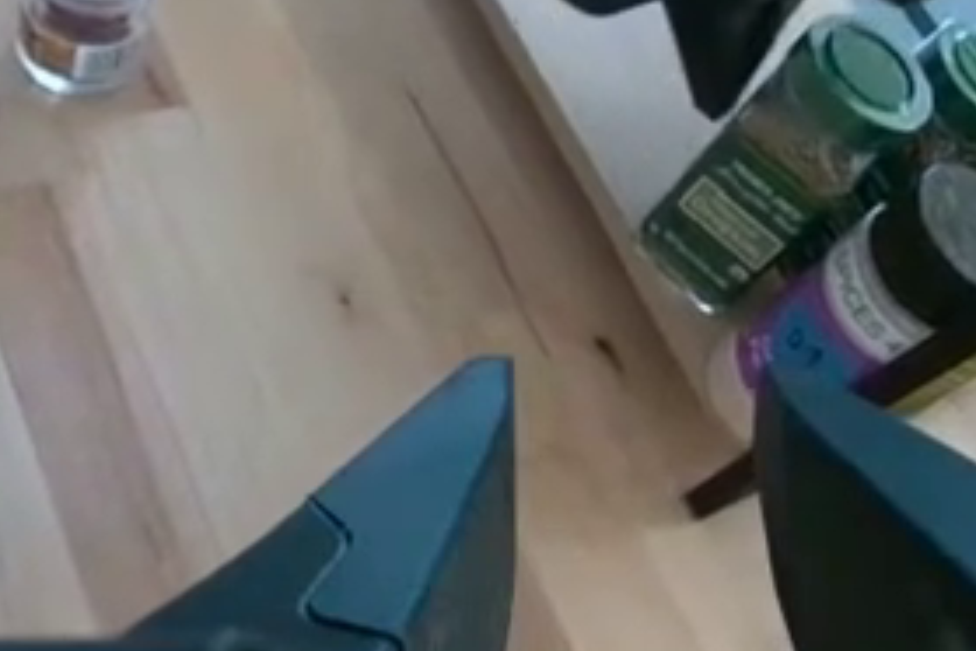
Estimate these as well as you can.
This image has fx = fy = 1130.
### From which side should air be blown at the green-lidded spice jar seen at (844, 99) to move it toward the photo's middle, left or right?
right

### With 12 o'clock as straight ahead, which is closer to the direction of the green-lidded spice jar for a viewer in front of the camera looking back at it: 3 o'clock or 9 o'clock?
9 o'clock

